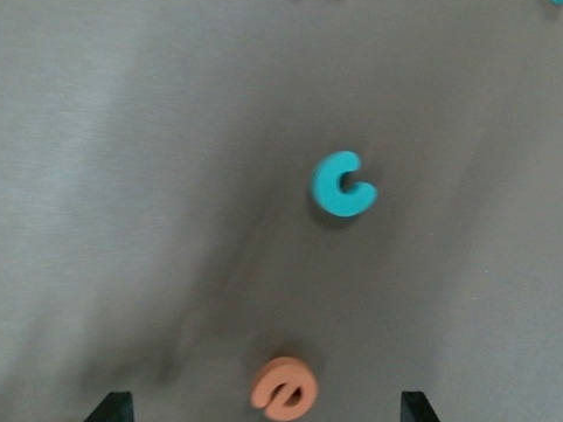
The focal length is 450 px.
the surface at (473, 53) depth (from camera) ... 19 centimetres
the surface at (131, 296) depth (from camera) ... 17 centimetres
the surface at (431, 81) depth (from camera) ... 18 centimetres
the surface at (226, 282) depth (from camera) ... 18 centimetres
the surface at (214, 220) depth (from camera) ... 17 centimetres
the surface at (15, 421) depth (from camera) ... 17 centimetres
